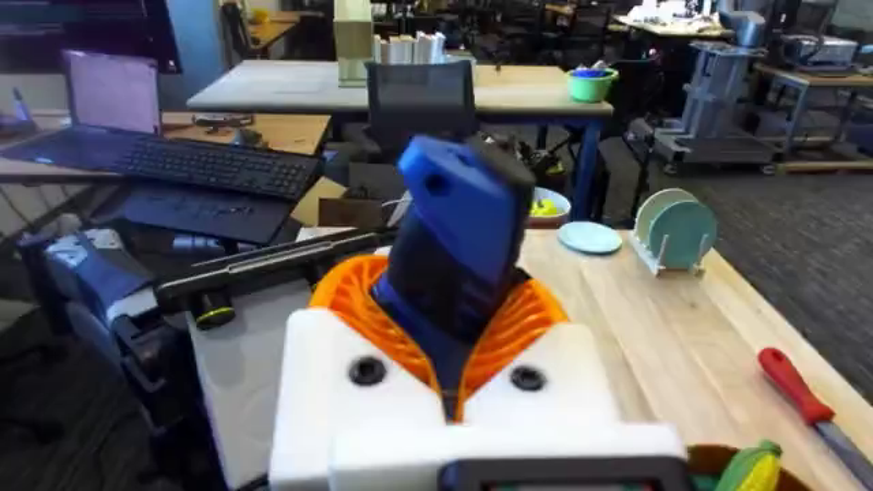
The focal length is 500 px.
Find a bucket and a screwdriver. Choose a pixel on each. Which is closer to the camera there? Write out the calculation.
Bucket: at (589, 82), depth ~ 241.9 cm
Screwdriver: at (816, 413), depth ~ 55.8 cm
Compare the depths: 55.8 < 241.9
Answer: screwdriver
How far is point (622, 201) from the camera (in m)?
3.081
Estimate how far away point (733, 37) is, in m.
3.643
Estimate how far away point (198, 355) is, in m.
0.262
